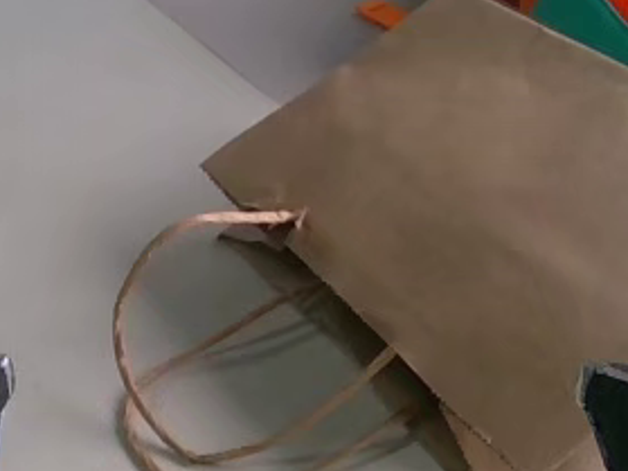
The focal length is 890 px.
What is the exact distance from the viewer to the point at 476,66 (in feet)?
1.149

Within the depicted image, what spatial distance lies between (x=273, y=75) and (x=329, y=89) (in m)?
0.135

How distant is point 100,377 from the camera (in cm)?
30.9

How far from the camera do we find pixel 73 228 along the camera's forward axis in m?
0.372

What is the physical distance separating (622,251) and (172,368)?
0.154 metres

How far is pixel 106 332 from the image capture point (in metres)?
0.326

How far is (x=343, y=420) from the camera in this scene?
300 mm

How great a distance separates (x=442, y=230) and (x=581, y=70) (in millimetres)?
80

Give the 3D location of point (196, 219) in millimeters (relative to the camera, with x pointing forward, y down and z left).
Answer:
(325, -5, 43)

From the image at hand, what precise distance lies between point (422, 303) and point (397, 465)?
5.4 cm

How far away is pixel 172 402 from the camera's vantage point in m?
0.301

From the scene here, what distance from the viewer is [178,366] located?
1.028ft

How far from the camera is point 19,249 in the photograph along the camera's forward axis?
0.361m

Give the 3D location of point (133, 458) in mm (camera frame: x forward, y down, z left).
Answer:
(285, 74, 59)

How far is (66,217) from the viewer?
1.241ft

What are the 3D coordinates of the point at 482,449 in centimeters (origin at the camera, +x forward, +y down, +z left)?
(28.7, 6.9, -5.4)

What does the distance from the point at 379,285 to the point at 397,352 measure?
0.026m

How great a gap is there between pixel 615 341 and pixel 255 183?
0.503 feet
